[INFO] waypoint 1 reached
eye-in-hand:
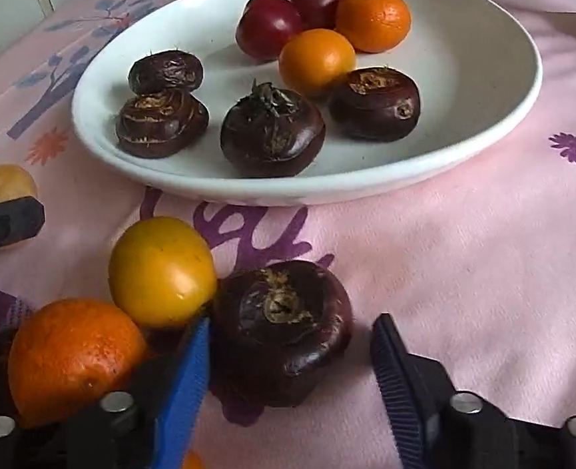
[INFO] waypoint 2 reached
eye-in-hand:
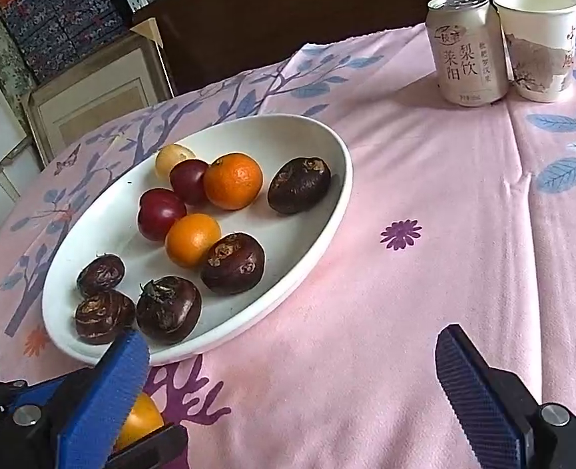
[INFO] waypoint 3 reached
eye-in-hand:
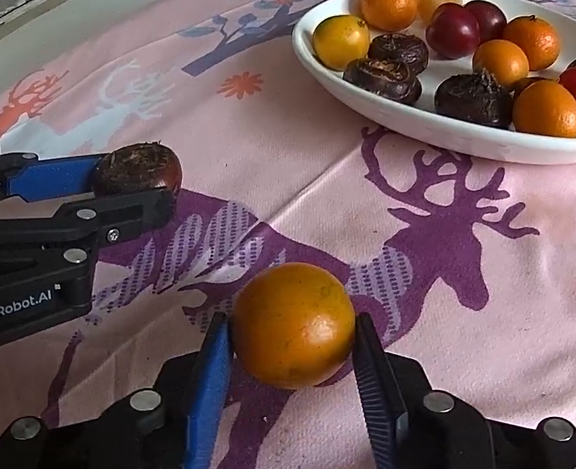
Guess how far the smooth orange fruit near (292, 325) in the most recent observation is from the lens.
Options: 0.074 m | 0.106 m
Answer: 0.106 m
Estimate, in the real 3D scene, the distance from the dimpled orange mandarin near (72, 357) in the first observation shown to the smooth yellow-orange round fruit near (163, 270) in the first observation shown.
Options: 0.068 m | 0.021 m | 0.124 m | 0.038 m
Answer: 0.038 m
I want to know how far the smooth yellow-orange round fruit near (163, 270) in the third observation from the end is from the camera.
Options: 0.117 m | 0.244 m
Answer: 0.117 m
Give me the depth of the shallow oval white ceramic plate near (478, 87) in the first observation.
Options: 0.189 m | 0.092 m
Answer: 0.189 m
